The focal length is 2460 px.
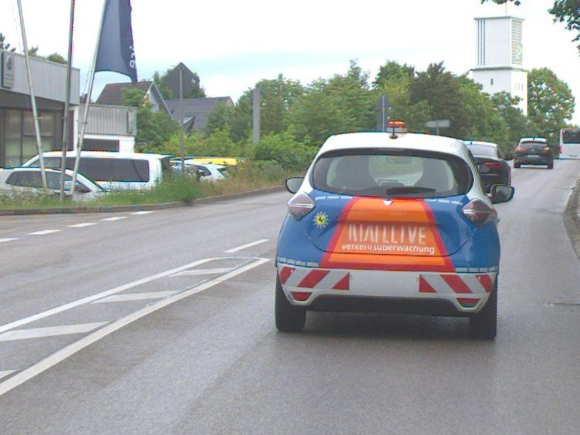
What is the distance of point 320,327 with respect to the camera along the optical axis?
17788mm

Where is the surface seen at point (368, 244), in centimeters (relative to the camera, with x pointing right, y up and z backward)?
(57, -20, -1778)

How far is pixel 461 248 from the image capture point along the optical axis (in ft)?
58.0

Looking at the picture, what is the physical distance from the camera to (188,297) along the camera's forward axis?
73.4 ft

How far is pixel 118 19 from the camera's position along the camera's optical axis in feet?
170

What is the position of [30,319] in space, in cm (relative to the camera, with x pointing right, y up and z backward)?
(-204, -79, -1939)

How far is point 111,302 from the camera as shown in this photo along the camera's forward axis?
21425 mm

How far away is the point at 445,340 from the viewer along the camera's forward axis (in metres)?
18.2

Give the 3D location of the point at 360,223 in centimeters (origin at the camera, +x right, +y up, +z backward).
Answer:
(52, -4, -1777)

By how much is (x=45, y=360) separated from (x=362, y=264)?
8.78ft

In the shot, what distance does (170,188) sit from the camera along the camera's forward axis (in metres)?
49.0

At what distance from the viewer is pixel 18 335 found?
1786 cm

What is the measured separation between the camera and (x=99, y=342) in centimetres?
1730
